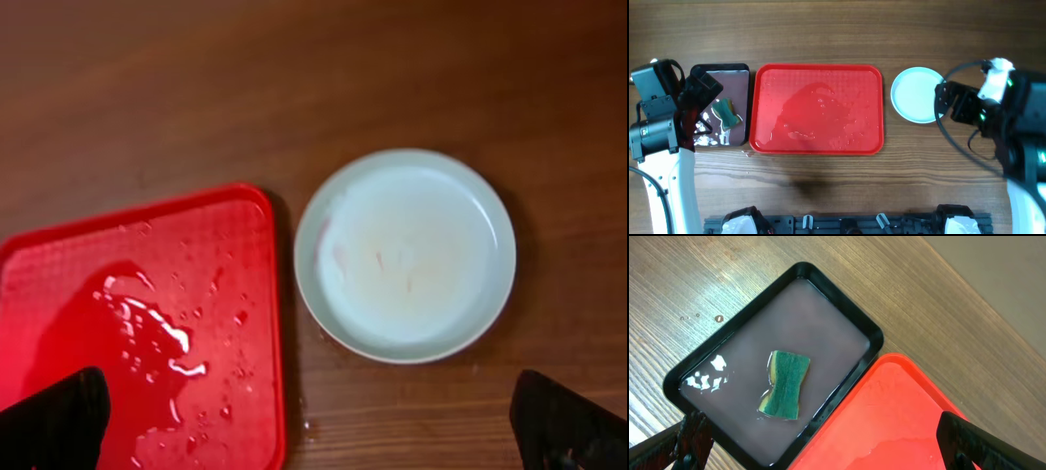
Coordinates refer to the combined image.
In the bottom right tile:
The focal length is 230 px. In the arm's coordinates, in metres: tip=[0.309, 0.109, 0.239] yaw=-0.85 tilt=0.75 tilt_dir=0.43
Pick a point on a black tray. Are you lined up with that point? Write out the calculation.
Black tray: at (750, 351)
Where the gripper would land, going straight down: (780, 409)
Offset right in the image ≈ -0.046 m
Offset up in the image ≈ 0.083 m
Image right, in the arm's axes = (cos(yaw), sin(yaw)) = (cos(-0.85), sin(-0.85)) = (0.660, -0.751)
Image up, in the arm's axes = (-sin(yaw), cos(yaw)) = (0.751, 0.660)
Move = offset right × image right + offset up × image up = -0.046 × (0.660, -0.751) + 0.083 × (0.751, 0.660) = (0.032, 0.089) m
New position = tip + move = (0.309, 0.109) + (0.032, 0.089) = (0.341, 0.198) m
Length of the move = √(0.032² + 0.089²) = 0.095 m
Lined up (within 0.02 m)? 0.095 ≥ 0.02, so no
